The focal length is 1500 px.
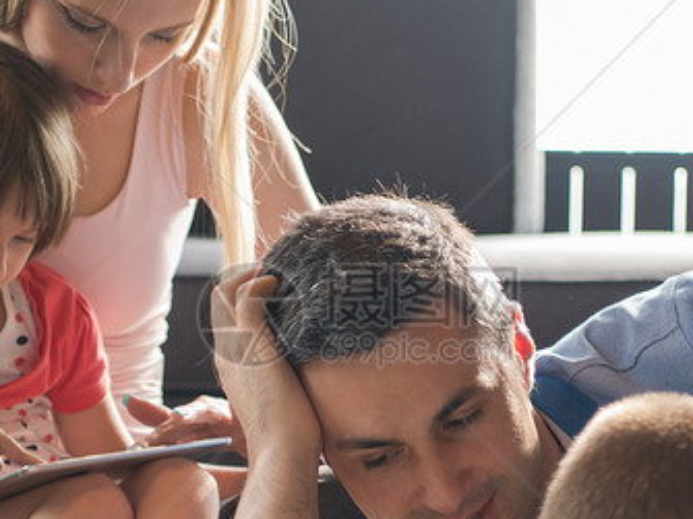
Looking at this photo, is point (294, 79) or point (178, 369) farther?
point (294, 79)

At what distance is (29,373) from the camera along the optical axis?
4.15 feet

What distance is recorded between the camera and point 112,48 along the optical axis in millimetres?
1256

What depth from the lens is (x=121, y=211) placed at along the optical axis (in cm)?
143

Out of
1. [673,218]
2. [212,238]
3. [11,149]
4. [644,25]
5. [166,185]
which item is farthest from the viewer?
[644,25]

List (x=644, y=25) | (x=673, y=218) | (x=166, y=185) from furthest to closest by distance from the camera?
(x=644, y=25) > (x=673, y=218) > (x=166, y=185)

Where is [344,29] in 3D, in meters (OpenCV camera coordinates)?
(0.00, -0.34, 2.21)

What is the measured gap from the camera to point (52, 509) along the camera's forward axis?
112 cm

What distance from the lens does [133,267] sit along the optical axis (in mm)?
1438

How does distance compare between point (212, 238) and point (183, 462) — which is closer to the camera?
point (183, 462)

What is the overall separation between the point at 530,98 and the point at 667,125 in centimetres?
89

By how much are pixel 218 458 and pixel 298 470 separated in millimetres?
555

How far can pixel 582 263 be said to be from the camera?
1611mm

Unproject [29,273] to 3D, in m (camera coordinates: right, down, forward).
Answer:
(-0.28, 0.01, 1.34)

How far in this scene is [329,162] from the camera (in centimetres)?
219

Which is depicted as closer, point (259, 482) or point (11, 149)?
point (259, 482)

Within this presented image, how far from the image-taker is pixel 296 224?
100 cm

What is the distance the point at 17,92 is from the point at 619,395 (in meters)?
0.55

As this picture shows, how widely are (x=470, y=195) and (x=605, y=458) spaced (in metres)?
1.44

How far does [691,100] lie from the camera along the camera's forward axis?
3.03m

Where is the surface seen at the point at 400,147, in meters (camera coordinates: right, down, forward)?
(0.08, -0.16, 2.18)

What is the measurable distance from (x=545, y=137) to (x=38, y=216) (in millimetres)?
1474

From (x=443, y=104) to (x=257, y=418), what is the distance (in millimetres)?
1283
